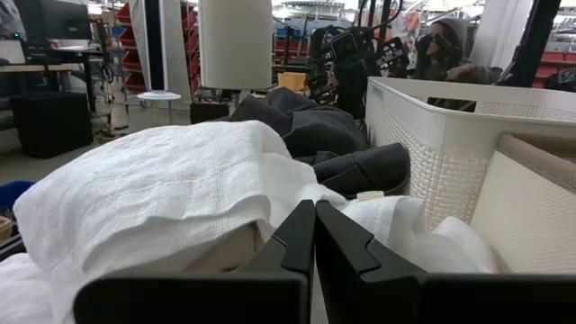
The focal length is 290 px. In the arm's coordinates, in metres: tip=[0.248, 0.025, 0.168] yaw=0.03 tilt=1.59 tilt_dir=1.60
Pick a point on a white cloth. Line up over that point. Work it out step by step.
White cloth: at (139, 206)
Going straight down, the gripper lands at: (316, 222)
Gap right in the image ~ -0.076 m
Gap up in the image ~ 0.016 m
Image right, in the arm's axes = (cos(yaw), sin(yaw)) = (cos(0.03), sin(0.03)) = (1.000, 0.030)
Image up, in the arm's axes = (-sin(yaw), cos(yaw)) = (-0.030, 1.000)
Move = gap right * image right + gap up * image up = -0.076 * (1.000, 0.030) + 0.016 * (-0.030, 1.000) = (-0.076, 0.014) m
Goal = tip + move = (0.248, 0.025) + (-0.076, 0.014) = (0.172, 0.039) m
Distance to move = sqrt((-0.076)**2 + 0.014**2) = 0.077 m
Lined up already (within 0.02 m)? 0.077 >= 0.02, so no
